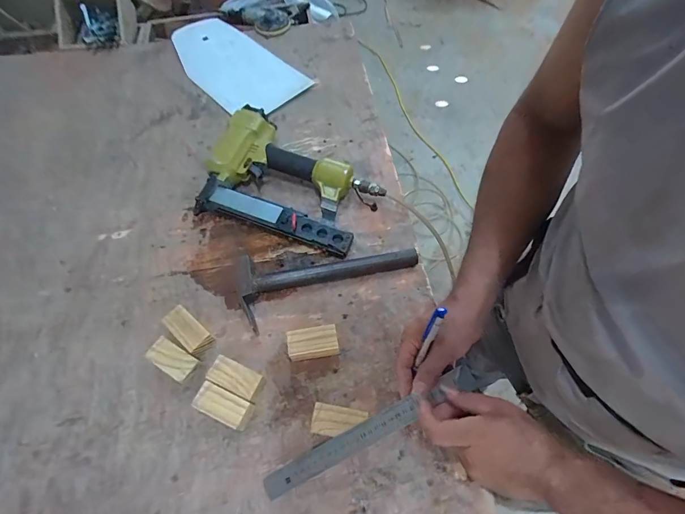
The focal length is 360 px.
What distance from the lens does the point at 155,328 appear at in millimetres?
570

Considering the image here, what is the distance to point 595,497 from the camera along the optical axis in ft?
0.986

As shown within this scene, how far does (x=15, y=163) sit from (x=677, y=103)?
3.247 ft

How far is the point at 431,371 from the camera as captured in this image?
1.355 feet

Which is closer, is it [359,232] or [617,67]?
[617,67]

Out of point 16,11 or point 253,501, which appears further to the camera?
point 16,11

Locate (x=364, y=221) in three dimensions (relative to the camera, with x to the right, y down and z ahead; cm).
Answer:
(4.0, -6.5, 65.3)

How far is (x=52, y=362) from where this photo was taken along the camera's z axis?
53.3cm

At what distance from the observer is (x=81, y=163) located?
72.4cm

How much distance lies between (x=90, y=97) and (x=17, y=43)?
1.255ft

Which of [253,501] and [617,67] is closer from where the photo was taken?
[617,67]

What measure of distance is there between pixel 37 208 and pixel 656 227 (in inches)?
34.03

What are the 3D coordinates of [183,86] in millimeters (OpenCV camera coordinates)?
(-350, -375, 797)

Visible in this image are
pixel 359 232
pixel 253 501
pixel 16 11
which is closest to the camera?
pixel 253 501

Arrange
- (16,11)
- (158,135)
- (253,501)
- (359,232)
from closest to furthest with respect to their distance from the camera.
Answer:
(253,501), (359,232), (158,135), (16,11)

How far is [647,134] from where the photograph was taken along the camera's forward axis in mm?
202

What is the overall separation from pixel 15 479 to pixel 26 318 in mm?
225

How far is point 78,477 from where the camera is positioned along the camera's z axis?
18.39 inches

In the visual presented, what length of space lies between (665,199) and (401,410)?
334 mm

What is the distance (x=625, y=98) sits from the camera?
0.696ft

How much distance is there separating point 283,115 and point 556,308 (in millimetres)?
663

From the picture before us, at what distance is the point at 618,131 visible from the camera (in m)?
0.219

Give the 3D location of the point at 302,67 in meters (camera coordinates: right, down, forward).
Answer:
(-0.095, -0.447, 0.850)
